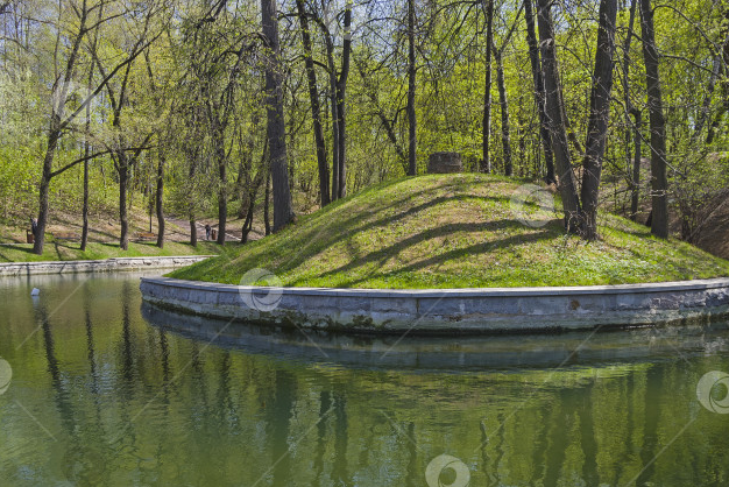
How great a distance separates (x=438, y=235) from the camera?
44.7 ft

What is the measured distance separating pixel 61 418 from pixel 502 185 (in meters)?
12.3

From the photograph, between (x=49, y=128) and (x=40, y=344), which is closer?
(x=40, y=344)

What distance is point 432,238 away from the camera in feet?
44.5

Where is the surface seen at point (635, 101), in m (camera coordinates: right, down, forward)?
(5.32, -2.80, 12.57)

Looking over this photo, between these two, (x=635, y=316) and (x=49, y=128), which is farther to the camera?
(x=49, y=128)

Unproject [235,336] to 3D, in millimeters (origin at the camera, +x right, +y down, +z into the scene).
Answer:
(-2385, 1709, 11518)

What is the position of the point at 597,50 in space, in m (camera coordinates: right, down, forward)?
(4.97, -4.12, 13.52)

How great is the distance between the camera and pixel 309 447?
5.72 m

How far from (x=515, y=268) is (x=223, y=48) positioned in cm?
913

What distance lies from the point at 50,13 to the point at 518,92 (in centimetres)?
2448

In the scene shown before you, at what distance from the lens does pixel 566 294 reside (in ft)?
36.2

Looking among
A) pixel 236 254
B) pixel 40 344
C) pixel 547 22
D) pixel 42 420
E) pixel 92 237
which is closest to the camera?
pixel 42 420

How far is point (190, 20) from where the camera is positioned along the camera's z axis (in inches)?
578

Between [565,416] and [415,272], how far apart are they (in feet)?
19.5

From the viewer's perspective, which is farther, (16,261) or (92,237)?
(92,237)

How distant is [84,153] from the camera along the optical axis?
107 feet

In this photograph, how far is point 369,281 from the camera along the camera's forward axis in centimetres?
1211

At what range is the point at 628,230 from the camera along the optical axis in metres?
15.1

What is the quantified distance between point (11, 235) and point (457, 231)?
2617 cm

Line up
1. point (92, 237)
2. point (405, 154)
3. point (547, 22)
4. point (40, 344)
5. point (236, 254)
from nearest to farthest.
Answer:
point (40, 344) < point (547, 22) < point (236, 254) < point (405, 154) < point (92, 237)

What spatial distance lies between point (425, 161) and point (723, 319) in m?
17.9

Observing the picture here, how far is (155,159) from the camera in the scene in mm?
26777
